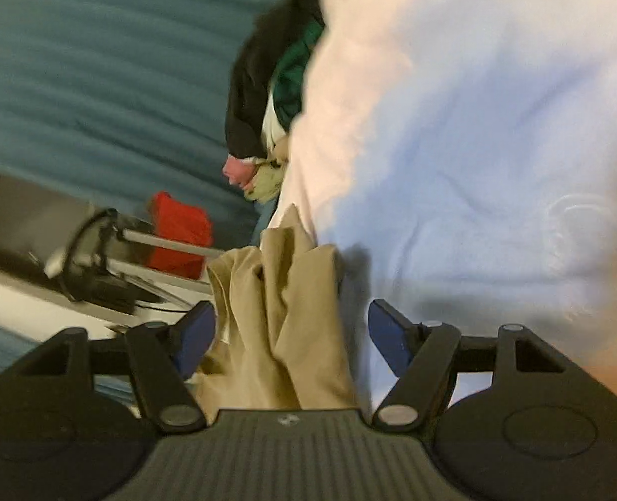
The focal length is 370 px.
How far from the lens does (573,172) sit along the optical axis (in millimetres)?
110

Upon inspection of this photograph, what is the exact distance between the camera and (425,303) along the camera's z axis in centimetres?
17.6

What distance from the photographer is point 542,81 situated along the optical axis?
12.3 cm

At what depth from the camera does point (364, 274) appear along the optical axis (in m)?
0.23

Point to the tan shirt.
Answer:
(284,310)

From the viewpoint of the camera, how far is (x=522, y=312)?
0.12 meters

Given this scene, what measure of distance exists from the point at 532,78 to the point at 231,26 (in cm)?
136.3

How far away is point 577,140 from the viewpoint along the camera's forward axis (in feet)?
0.36

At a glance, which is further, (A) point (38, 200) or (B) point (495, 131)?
(A) point (38, 200)

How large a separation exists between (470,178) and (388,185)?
0.07m

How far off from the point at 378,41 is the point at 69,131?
1.46m

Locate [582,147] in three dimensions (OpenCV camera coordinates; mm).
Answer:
(102, -35, 107)

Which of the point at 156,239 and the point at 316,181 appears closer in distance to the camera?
the point at 316,181

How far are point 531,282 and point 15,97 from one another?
5.836 feet

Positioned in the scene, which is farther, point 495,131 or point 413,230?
point 413,230

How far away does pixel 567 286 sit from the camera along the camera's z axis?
0.11m

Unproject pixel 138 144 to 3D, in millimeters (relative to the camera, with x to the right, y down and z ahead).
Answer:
(-680, -417, 1337)

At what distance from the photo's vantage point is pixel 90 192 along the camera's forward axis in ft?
4.33
